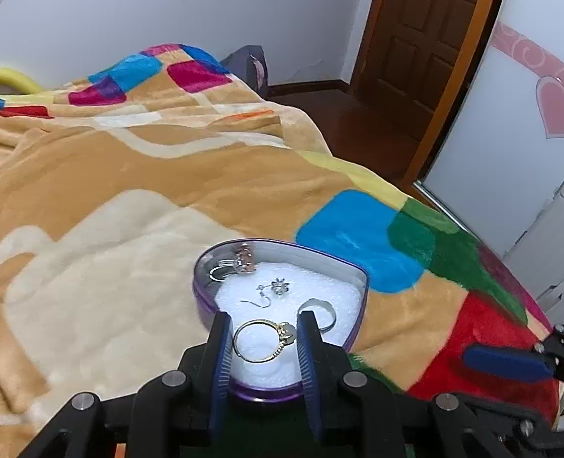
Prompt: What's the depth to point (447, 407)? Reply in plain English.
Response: The camera sees point (447, 407) at a depth of 6.0 centimeters.

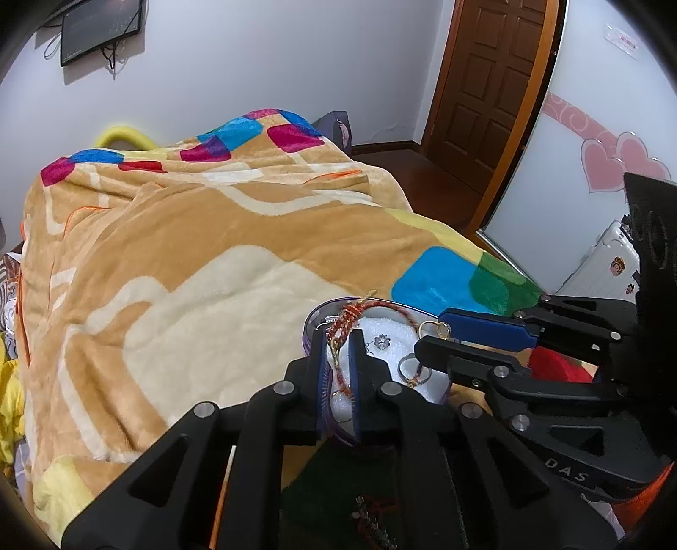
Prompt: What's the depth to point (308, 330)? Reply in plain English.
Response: The camera sees point (308, 330) at a depth of 15.6 centimeters.

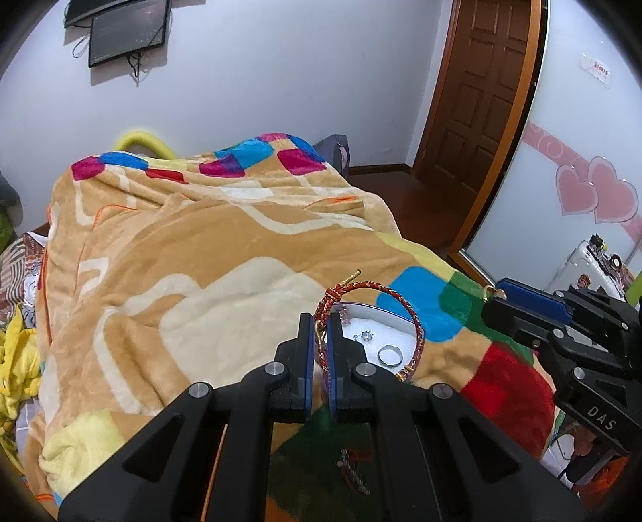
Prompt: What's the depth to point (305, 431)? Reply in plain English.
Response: The camera sees point (305, 431) at a depth of 15.4 centimeters.

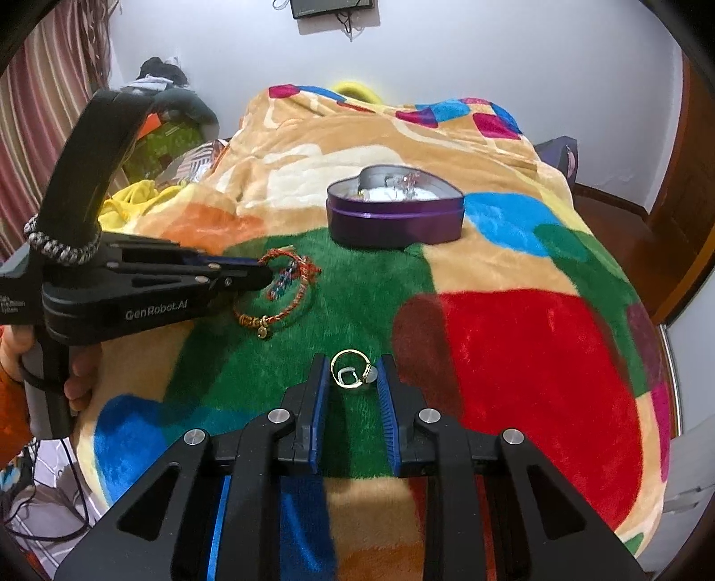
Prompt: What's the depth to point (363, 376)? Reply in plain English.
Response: The camera sees point (363, 376) at a depth of 12.5 centimeters.

